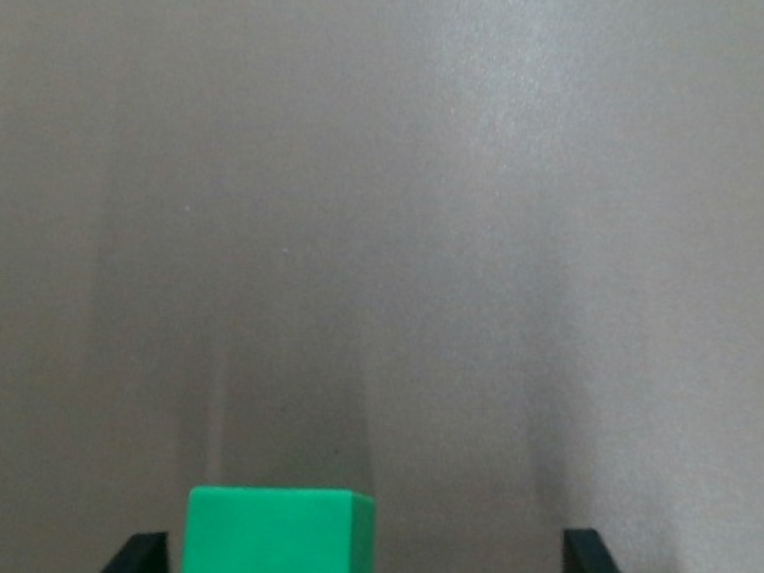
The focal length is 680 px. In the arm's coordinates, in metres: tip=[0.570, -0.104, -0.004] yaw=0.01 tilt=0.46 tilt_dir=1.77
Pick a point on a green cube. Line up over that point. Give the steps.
Green cube: at (276, 565)
Where the gripper would land: (366, 543)
Error right in the image ≈ -0.012 m
Error up in the image ≈ -0.003 m
Image right, in the arm's axes = (cos(yaw), sin(yaw)) = (cos(0.01), sin(0.01)) = (1.000, 0.010)
Image up, in the arm's axes = (-sin(yaw), cos(yaw)) = (-0.010, 1.000)
Move = error right · image right + error up · image up = -0.012 · (1.000, 0.010) + (-0.003) · (-0.010, 1.000) = (-0.012, -0.003) m
New position = tip + move = (0.570, -0.104) + (-0.012, -0.003) = (0.558, -0.107) m
Distance to move = √((-0.012)² + (-0.003)²) = 0.012 m
Lined up to begin with (within 0.02 m)? 0.012 < 0.02, so yes
